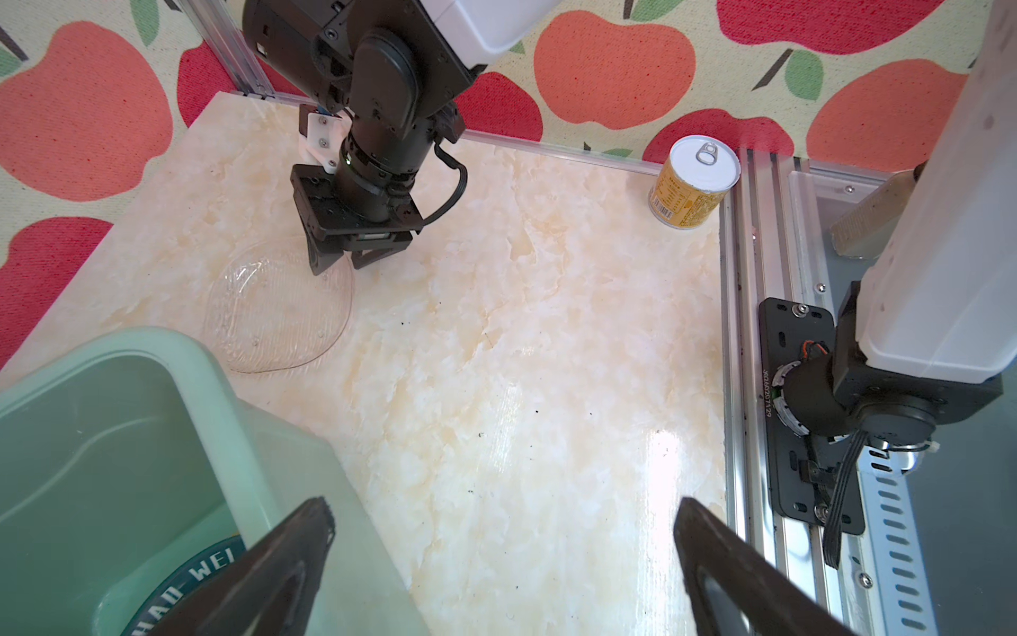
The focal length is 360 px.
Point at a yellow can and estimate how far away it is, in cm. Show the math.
Position in the image: (701, 170)
Opposite edges: (666, 161), (719, 202)
Size in the image = √((719 − 666)² + (202 − 161)²) = 67 px
True size ≈ 7.0 cm
Distance = focal length × true size / size in the image = 360 × 7.0 / 67 = 37.6 cm
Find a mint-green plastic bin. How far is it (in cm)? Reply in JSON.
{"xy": [143, 465], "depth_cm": 22.0}
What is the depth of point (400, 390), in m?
0.347
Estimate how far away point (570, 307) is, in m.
0.382
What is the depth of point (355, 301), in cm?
38.5
